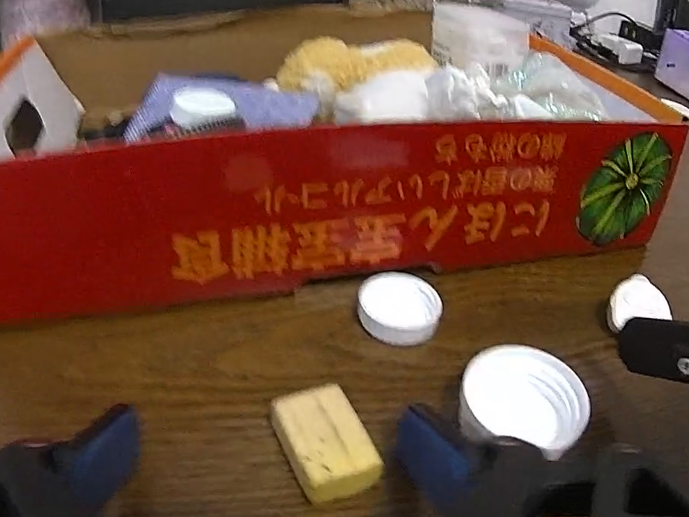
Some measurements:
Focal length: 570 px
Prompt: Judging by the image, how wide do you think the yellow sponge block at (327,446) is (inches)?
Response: 0.9 in

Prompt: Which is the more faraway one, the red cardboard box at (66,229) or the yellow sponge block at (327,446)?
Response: the red cardboard box

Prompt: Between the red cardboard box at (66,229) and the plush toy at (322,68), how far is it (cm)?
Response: 20.7 cm

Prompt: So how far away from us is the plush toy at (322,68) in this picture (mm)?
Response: 328 mm

